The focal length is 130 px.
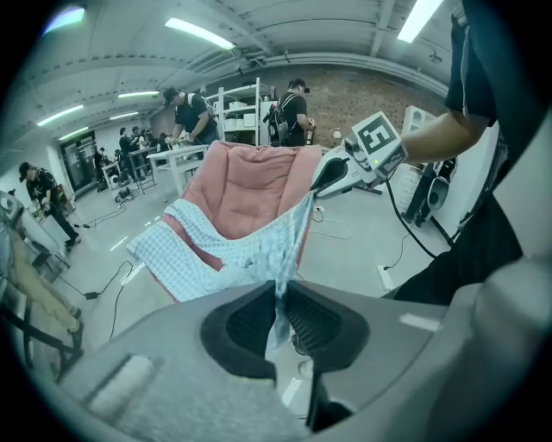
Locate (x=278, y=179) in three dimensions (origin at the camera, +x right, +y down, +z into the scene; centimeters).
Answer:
(-0.5, -18.1, 62.3)

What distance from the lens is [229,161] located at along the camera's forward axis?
0.66 metres

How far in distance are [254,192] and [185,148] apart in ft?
4.60

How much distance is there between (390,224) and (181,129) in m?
3.38

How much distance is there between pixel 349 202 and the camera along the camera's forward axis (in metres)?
1.95

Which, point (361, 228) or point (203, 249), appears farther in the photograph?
point (361, 228)

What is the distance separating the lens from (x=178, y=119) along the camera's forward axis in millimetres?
1416

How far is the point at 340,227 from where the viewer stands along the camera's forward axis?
141.1cm

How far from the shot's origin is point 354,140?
0.20m

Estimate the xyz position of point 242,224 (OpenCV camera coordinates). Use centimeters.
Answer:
(-18.7, 4.0, 65.5)

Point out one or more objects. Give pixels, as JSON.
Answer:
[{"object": "cloth", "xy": [277, 299]}]

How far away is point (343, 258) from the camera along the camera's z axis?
1052mm

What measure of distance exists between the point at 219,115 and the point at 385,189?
3.96m

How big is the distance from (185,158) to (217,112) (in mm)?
1663

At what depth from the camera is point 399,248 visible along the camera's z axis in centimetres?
114.2

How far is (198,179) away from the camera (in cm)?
60.0

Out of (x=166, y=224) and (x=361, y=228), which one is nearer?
(x=166, y=224)

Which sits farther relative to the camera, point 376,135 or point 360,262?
point 360,262
